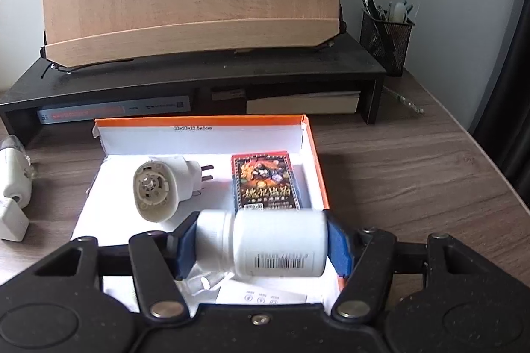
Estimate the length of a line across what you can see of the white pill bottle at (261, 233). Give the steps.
Physical span ≈ 2.6 cm
Endpoints: (261, 209), (261, 276)
Span in the image = 276 - 209 = 67 px
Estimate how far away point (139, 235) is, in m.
0.09
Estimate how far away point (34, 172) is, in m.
0.32
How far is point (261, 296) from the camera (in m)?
0.19
